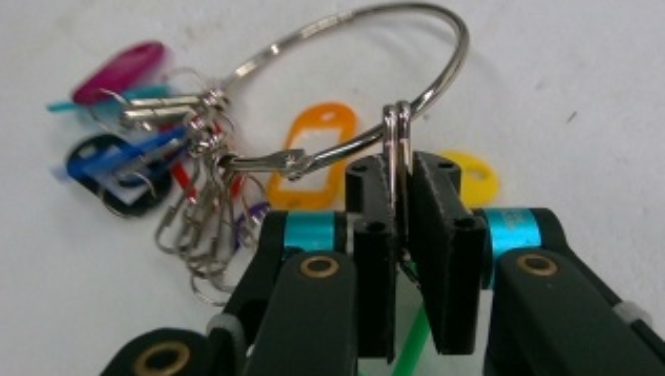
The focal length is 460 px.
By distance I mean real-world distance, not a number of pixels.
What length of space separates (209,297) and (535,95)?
4.72 inches

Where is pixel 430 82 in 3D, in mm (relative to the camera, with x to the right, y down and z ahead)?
(34, -36, 154)

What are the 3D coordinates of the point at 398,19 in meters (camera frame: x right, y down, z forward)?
(0.025, -0.064, 0.170)

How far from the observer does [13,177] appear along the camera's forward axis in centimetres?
18.2

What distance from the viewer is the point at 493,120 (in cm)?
14.3

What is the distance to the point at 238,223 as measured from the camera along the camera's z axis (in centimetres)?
14.1

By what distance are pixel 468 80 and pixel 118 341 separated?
0.138 m

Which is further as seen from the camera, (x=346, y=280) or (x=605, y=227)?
(x=605, y=227)

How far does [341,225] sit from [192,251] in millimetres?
79

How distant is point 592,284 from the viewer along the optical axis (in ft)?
0.230

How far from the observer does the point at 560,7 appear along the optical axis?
15.5 centimetres

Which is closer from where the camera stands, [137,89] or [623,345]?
[623,345]

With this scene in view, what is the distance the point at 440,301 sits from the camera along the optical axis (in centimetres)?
8.3

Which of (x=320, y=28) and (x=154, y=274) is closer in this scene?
(x=154, y=274)

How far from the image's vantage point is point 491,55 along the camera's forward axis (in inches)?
6.05

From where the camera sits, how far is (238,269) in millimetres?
140

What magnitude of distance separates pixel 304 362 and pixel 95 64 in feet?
0.630

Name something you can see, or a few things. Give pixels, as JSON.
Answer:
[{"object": "large wire key ring", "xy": [367, 59]}, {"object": "small double ring", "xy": [396, 131]}]
